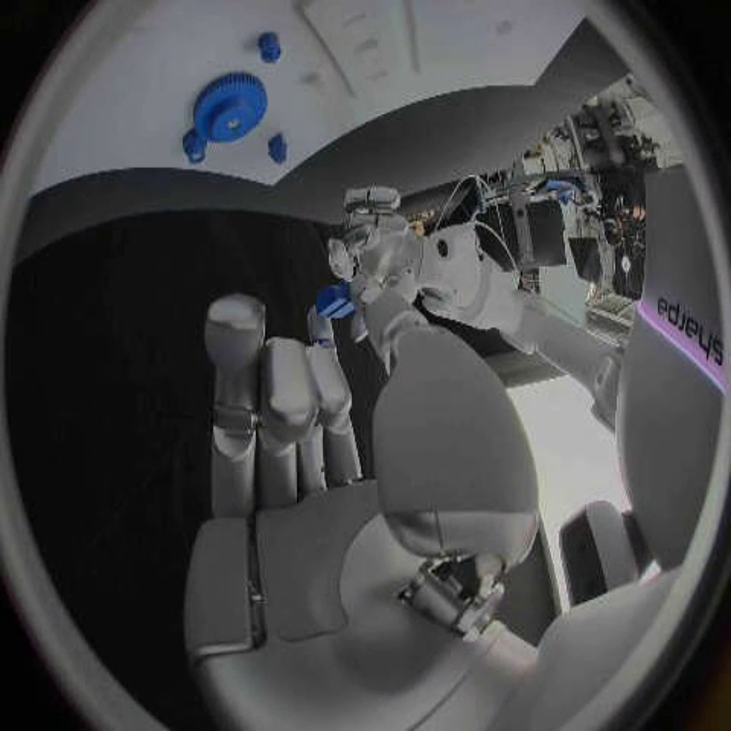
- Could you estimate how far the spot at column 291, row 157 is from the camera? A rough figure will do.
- About 0.22 meters
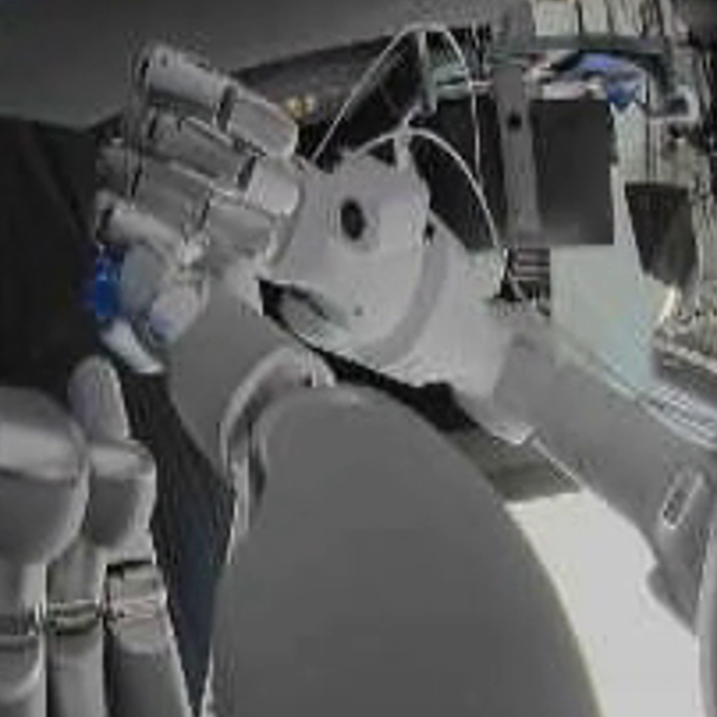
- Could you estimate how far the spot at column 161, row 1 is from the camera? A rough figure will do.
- About 0.34 meters
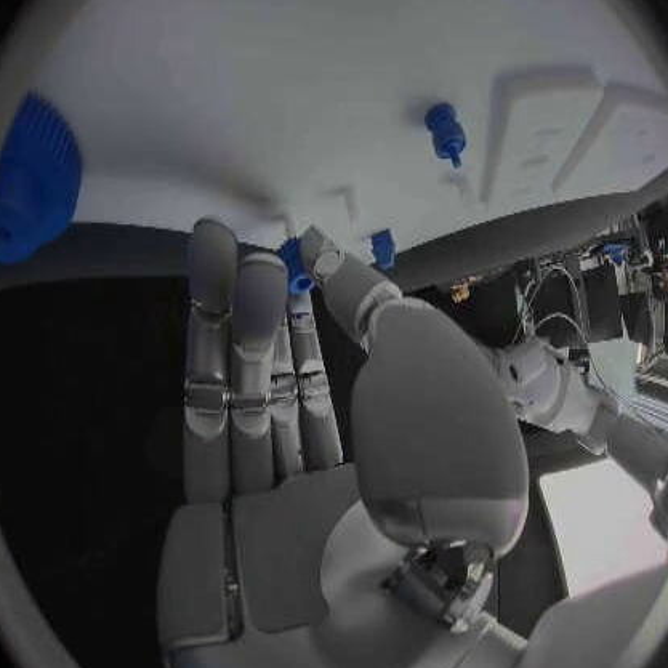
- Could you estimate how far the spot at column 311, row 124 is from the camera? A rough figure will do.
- About 0.07 meters
